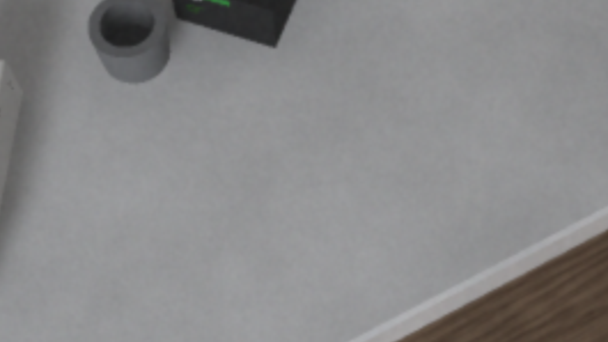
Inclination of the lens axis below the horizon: 66°
